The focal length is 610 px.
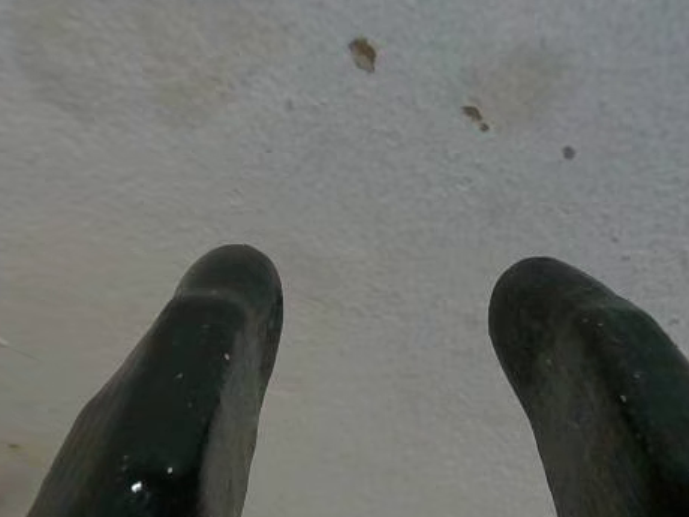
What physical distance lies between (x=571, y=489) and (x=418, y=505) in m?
0.159

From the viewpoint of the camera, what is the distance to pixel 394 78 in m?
0.144

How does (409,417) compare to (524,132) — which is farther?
(409,417)

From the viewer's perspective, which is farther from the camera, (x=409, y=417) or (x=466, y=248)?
(x=409, y=417)

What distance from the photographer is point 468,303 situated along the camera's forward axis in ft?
0.576

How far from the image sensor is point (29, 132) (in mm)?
168

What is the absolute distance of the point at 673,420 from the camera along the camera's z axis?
62 mm

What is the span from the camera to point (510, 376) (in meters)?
0.102

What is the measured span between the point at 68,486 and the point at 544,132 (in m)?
0.125

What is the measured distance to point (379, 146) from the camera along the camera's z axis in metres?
0.154

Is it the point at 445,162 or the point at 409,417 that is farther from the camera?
the point at 409,417

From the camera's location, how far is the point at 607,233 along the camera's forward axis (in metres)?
0.156

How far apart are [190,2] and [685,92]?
11.6 cm

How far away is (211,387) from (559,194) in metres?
0.115

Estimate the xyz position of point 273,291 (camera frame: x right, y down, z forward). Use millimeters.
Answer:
(-11, 5, 100)

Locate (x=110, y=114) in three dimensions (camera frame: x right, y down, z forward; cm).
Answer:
(-6.3, -3.9, 16.2)

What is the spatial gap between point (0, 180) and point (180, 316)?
0.135 meters

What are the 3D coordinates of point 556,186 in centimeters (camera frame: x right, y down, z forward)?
(5.3, -1.8, 15.2)

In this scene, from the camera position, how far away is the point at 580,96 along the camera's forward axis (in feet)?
0.454

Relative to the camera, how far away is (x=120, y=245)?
0.606 feet

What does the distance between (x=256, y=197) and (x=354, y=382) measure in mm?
70
